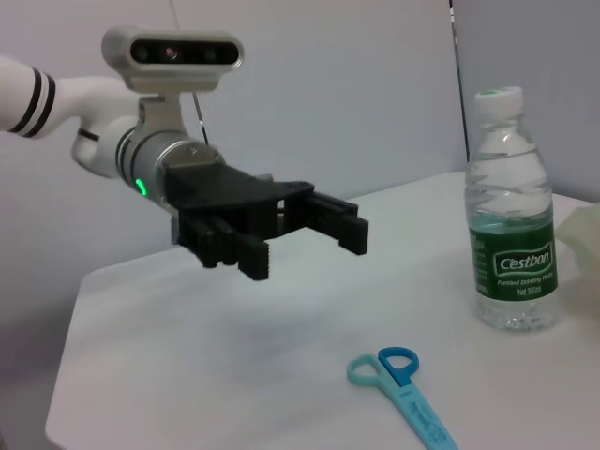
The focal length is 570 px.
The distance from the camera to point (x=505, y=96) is 38.4 cm.
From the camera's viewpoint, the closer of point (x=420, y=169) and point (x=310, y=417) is point (x=310, y=417).
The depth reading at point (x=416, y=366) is 41.0 cm.
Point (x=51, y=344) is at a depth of 83.7 cm.
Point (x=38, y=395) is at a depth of 85.3 cm.
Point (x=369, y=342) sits 46.1 cm from the camera.
